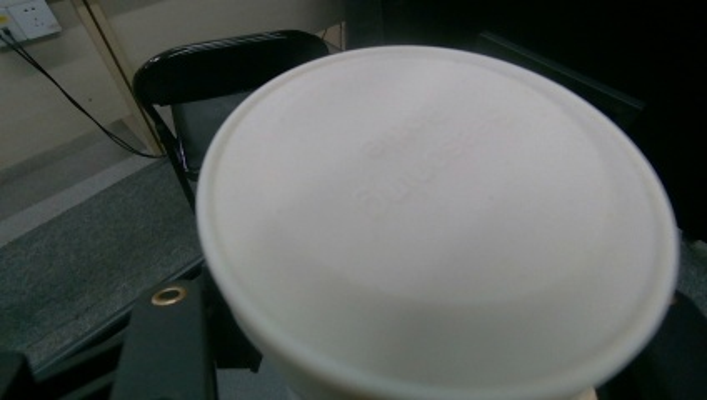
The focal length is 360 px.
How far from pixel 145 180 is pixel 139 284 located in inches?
18.23

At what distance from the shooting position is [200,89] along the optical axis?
750 millimetres

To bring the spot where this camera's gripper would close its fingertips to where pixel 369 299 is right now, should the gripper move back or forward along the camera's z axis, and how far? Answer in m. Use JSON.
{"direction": "back", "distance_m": 0.053}

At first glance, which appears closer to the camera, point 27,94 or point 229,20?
point 27,94

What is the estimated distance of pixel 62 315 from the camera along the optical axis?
108.4 cm

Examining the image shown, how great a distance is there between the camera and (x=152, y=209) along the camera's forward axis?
1.34 meters

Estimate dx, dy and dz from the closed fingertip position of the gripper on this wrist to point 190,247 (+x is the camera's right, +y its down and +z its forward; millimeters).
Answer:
(-569, 154, 1126)

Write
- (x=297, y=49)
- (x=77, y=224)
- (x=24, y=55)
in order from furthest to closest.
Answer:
(x=77, y=224)
(x=24, y=55)
(x=297, y=49)

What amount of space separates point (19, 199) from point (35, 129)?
29.7 cm

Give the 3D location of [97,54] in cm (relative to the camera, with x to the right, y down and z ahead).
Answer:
(-81.3, -46.5, 113.9)

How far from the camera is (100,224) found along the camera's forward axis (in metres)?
1.29

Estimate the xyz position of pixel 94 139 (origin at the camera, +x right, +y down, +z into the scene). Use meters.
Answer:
(-0.995, -0.235, 1.375)

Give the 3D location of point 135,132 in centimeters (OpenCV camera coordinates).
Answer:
(-86.4, -26.9, 142.6)

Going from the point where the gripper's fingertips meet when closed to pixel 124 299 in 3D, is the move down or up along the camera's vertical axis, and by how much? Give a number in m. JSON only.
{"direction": "down", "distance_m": 0.300}

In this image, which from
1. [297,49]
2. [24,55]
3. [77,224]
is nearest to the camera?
[297,49]

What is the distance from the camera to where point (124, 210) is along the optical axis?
4.366ft

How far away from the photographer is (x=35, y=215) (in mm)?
1295

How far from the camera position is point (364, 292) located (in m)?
0.06

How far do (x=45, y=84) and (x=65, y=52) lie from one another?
4.70 inches

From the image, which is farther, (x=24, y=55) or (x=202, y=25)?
(x=202, y=25)

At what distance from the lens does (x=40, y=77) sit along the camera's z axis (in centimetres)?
108.4

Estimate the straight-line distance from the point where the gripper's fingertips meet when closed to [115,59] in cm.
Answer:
140.1

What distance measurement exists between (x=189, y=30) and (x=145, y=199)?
0.64m

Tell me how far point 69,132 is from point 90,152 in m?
0.17

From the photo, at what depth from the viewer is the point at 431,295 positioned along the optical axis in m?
0.06

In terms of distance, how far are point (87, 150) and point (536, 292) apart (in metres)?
1.70
